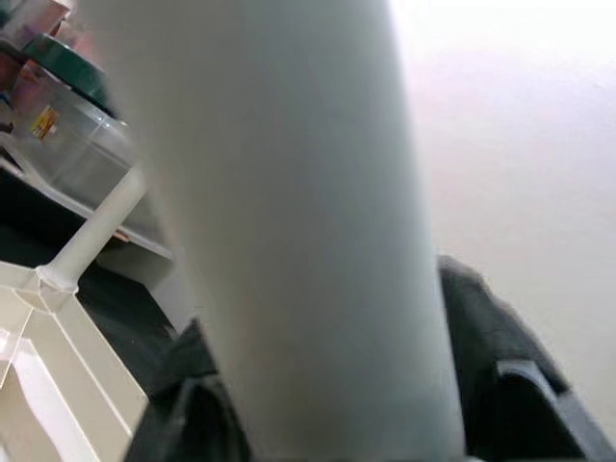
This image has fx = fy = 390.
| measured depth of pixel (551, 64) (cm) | 61.9 |
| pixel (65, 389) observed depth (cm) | 36.9 |
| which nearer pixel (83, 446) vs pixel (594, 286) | pixel (83, 446) |
